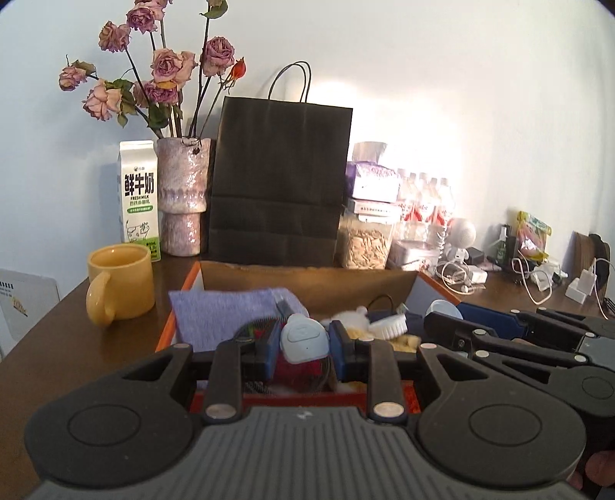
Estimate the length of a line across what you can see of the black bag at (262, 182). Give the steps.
True size ≈ 25.4 cm
Edges: (212, 178), (345, 189)
Apparent size = √((345 - 212)² + (189 - 178)²) = 133 px
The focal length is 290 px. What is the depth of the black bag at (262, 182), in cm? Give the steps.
Distance from the camera = focal length × true size / apparent size = 290 × 25.4 / 133 = 55.4 cm
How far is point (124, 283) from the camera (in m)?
0.30
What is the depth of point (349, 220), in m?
0.56
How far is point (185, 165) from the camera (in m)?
0.48
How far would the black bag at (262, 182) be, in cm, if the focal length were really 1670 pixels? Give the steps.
Distance from the camera = focal length × true size / apparent size = 1670 × 25.4 / 133 = 318.9 cm
